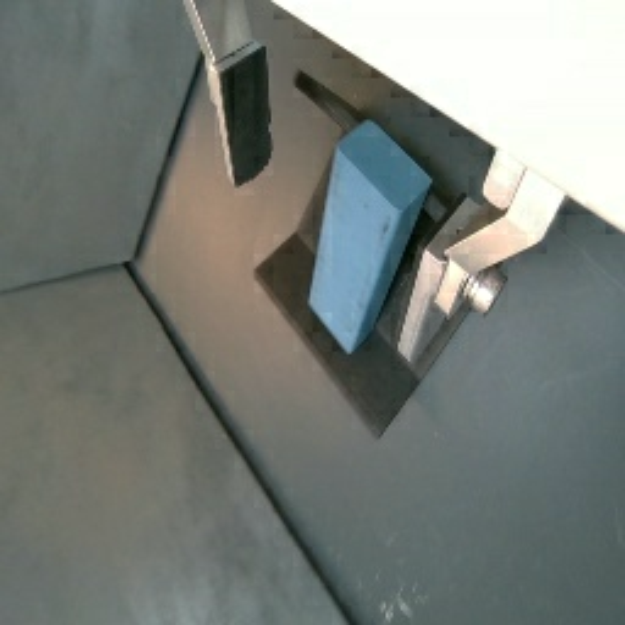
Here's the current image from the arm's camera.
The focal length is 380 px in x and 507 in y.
> Of the two, pixel [18, 582] and pixel [511, 394], which one is farther back?
Pixel [18, 582]
> the depth at pixel [169, 494]? A rough figure will do.
32cm
> Compared with pixel [120, 428], is pixel [340, 152] farther from the camera?
No
